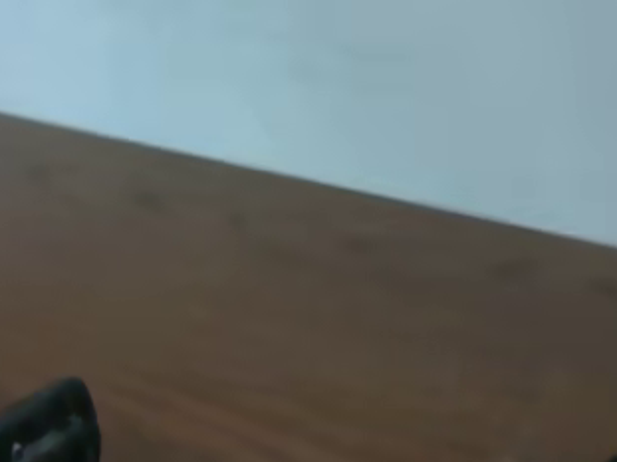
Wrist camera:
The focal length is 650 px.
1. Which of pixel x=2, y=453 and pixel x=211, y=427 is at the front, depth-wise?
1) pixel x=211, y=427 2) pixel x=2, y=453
2
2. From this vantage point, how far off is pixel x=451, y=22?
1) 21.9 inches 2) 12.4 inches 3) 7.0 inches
1
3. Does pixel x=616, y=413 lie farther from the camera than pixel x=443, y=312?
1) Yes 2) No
2
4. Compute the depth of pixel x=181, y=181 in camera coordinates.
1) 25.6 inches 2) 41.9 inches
1
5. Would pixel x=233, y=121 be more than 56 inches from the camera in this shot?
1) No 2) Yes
1
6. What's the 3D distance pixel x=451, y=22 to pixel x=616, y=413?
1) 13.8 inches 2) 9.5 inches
1
